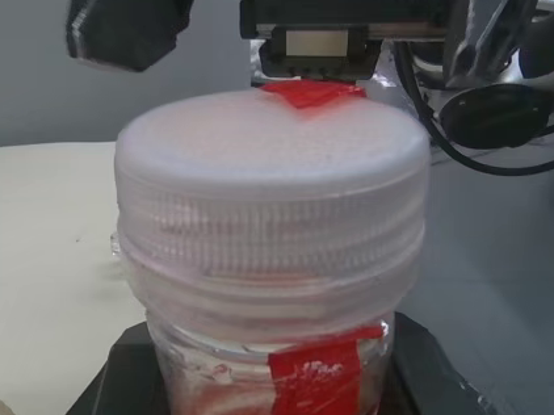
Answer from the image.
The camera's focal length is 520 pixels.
Ranking the objects by how close they appear to the image's bottom edge, closest first, does the bottle near (260, 351) rank above the white cap near (301, 217)?
yes
In top-left-origin pixel coordinates, is the y of the white cap near (301, 217) minus the y of the bottle near (260, 351) negative or positive?
negative
